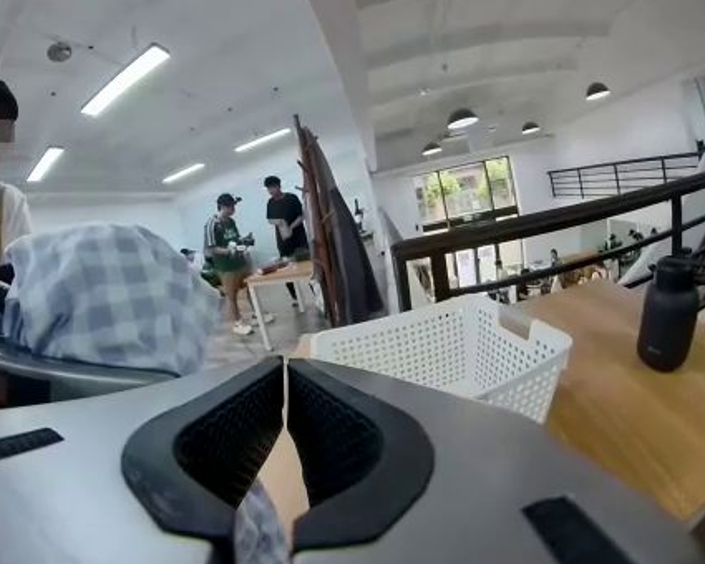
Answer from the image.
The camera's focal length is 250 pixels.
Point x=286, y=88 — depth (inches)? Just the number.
140.0
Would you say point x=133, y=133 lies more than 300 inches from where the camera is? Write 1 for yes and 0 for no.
0
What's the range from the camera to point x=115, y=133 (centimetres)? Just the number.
257.7
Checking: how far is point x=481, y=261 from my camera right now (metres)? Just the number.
7.188
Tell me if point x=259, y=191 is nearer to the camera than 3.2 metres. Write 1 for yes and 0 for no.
0
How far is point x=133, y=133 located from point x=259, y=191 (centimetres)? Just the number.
287.8
